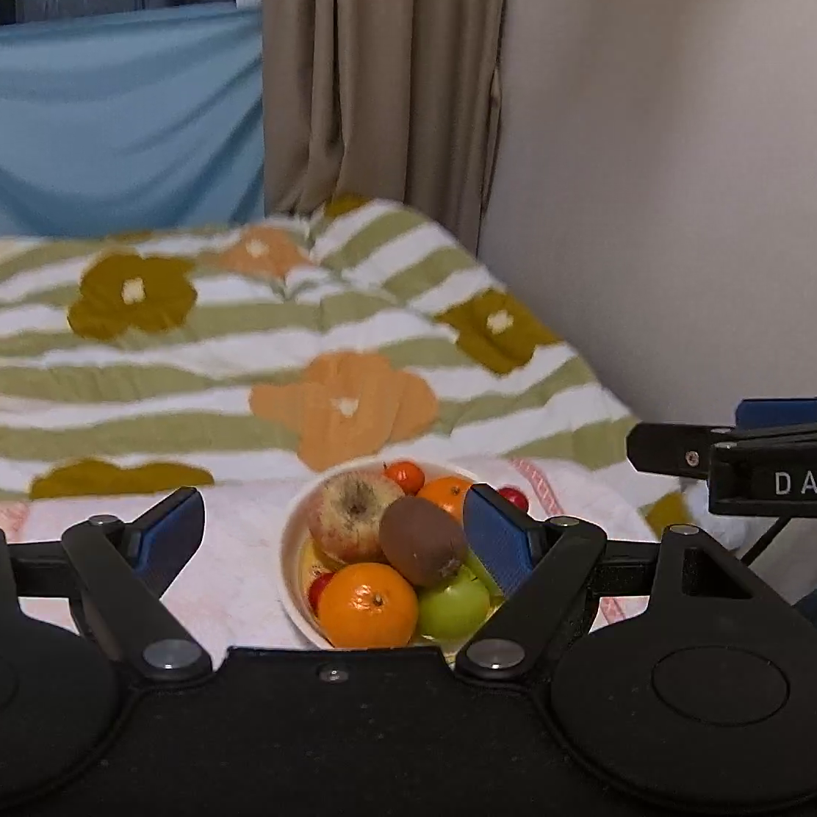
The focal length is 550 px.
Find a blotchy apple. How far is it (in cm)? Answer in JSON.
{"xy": [345, 510], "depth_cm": 36.7}
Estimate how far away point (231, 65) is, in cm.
129.5
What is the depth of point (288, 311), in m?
0.948
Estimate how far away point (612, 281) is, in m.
1.071
